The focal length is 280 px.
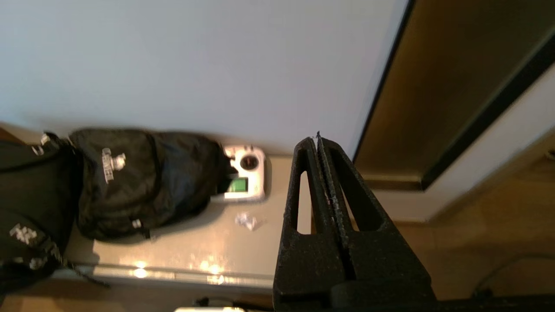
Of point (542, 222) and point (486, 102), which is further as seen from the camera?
point (542, 222)

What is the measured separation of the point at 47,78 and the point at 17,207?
1.030 feet

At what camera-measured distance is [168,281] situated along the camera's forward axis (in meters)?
0.739

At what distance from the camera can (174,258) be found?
75.7cm

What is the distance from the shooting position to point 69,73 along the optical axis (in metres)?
0.650

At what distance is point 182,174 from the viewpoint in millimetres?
752

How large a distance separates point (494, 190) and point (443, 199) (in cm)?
86.0

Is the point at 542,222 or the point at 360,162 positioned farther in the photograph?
the point at 542,222

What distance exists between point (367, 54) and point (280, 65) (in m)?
0.175

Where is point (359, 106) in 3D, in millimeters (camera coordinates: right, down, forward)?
(196, -126, 683)

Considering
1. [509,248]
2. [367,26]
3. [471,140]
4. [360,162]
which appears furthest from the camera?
[509,248]

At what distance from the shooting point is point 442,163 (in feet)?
3.104

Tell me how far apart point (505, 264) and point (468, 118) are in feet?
4.479

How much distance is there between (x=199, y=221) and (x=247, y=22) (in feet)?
1.808

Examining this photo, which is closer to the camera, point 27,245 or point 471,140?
point 27,245

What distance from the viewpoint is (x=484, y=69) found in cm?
58.4

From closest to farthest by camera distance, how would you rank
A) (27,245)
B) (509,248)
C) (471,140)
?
(27,245) → (471,140) → (509,248)

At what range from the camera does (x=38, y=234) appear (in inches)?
25.33

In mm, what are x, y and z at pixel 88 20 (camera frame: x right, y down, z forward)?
(-361, -260, 523)

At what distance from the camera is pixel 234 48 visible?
1.830ft

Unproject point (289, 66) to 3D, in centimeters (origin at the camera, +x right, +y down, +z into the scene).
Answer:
(2.1, -19.3, 58.6)

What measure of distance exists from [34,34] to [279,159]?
25.62 inches

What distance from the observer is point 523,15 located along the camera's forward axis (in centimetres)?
47.3
